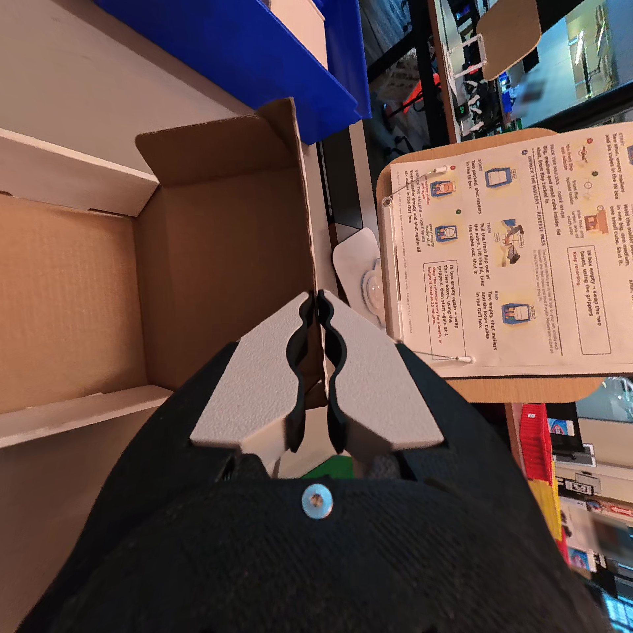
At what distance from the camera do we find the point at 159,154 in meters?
0.160

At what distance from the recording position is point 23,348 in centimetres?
16.8

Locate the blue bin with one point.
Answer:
(239, 51)

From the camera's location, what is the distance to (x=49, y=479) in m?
0.170

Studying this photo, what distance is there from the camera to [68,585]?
0.043 m

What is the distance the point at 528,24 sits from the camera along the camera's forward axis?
1213 millimetres

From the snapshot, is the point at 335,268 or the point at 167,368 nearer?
the point at 167,368

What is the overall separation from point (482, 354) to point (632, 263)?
190mm

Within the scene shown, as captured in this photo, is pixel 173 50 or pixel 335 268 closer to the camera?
pixel 173 50

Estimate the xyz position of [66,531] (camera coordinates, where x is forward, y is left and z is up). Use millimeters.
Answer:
(173, 163, -140)

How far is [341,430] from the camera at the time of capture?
0.237ft

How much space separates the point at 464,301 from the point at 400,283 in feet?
0.266

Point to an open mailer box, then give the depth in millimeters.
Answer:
(68, 301), 187 millimeters

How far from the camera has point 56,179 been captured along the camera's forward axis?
16.7 cm

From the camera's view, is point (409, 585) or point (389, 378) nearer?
point (409, 585)

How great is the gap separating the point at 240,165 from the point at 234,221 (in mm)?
34

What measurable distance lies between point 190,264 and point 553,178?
1.395ft

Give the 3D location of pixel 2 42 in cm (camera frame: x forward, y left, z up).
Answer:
(17.7, 20.9, 18.3)

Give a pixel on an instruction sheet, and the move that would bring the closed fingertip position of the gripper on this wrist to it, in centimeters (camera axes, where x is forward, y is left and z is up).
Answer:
(513, 260), offset (17.4, -24.3, 5.4)

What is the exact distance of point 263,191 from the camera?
17.1cm
